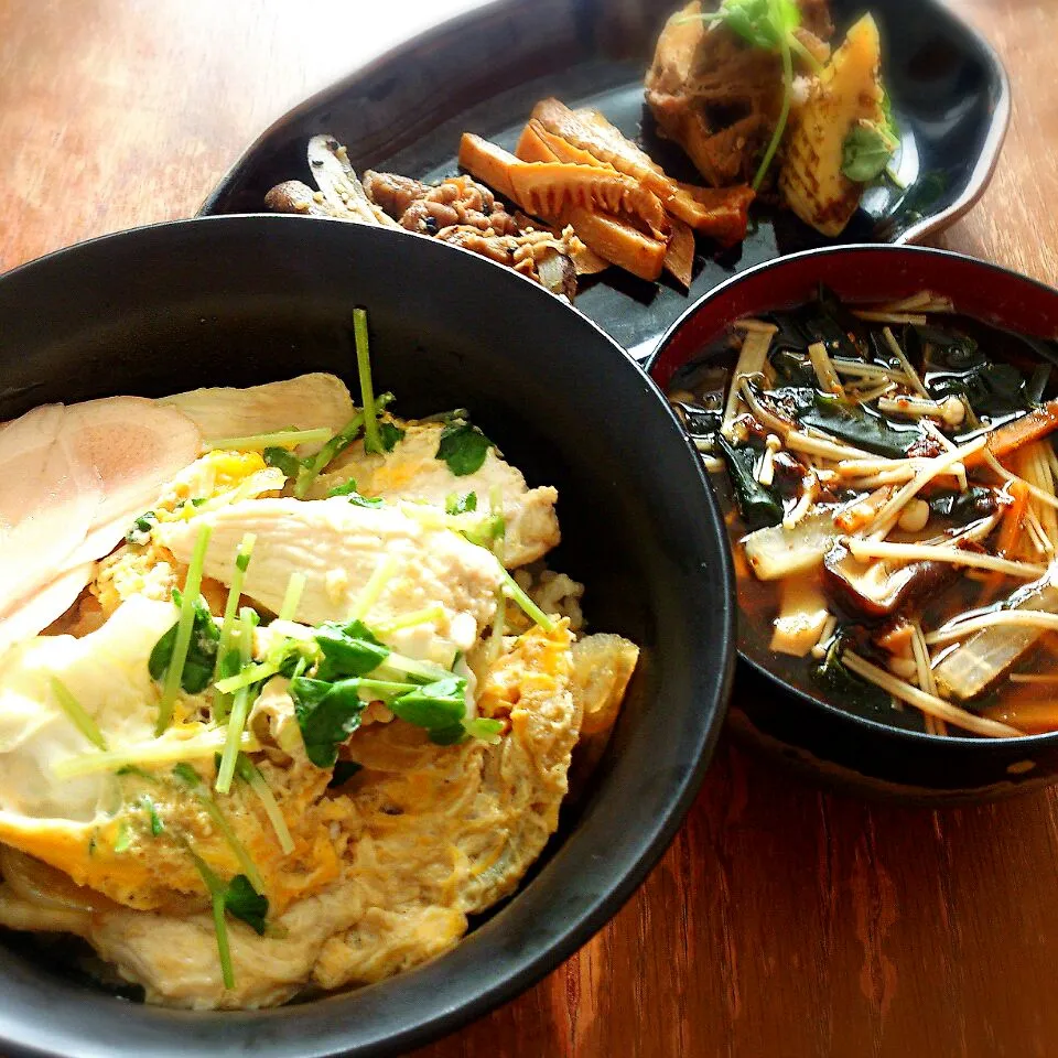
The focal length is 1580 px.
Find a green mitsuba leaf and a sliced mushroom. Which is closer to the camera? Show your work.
Green mitsuba leaf: pixel (195, 650), depth ~ 28.8 cm
Sliced mushroom: pixel (883, 582), depth ~ 37.1 cm
Compare the depths: 28.8 < 37.1
Closer: green mitsuba leaf
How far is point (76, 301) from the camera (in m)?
0.32
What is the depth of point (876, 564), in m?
0.37
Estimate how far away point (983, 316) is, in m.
0.42
